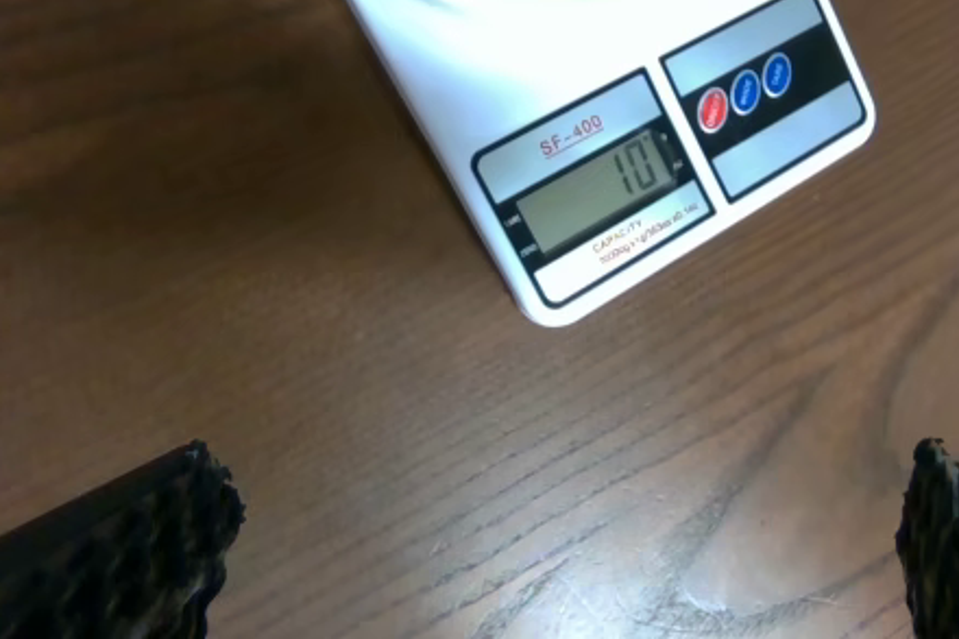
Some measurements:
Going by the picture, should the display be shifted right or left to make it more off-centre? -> right
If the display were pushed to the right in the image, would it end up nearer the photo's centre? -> no
